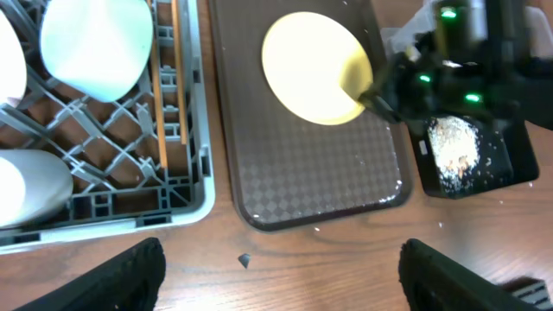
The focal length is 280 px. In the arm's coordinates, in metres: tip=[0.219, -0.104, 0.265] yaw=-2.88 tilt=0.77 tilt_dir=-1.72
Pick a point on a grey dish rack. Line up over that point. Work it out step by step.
Grey dish rack: pixel (187, 188)
Going straight down, the gripper lands at: (196, 232)
Offset right in the picture ≈ -0.016 m
Offset up in the picture ≈ 0.052 m
Picture right, in the arm's axes = (cos(yaw), sin(yaw)) = (cos(-2.88), sin(-2.88)) = (-0.966, -0.259)
Picture up, in the arm's axes = (-sin(yaw), cos(yaw)) = (0.259, -0.966)
Move = offset right × picture right + offset up × picture up = -0.016 × (-0.966, -0.259) + 0.052 × (0.259, -0.966) = (0.029, -0.046) m
New position = tip + move = (0.219, -0.104) + (0.029, -0.046) = (0.248, -0.150) m
Distance to move = √(0.029² + (-0.046)²) = 0.054 m
Already lined up (within 0.02 m)? 0.054 ≥ 0.02, so no
